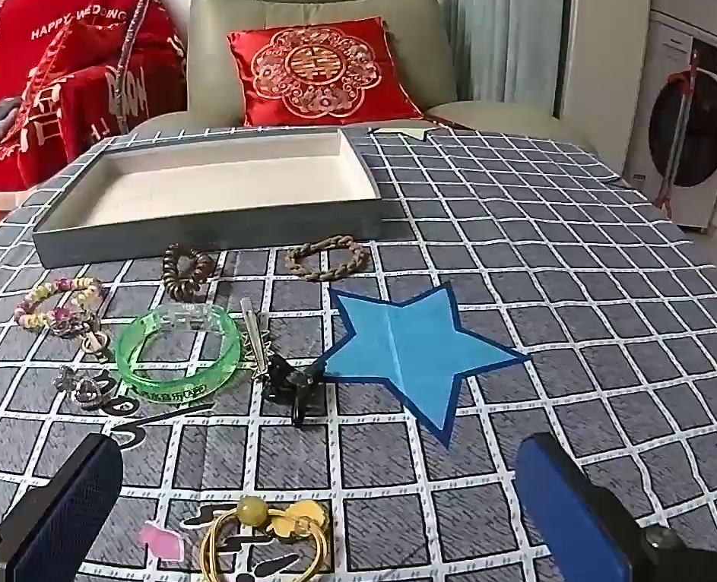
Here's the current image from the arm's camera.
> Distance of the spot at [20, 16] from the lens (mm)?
1189
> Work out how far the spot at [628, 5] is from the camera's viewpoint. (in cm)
94.7
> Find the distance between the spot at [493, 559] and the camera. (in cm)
16.6
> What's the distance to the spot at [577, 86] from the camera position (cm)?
108.6
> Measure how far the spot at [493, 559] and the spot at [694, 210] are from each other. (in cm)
208.5
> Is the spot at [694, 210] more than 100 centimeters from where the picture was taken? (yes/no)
yes
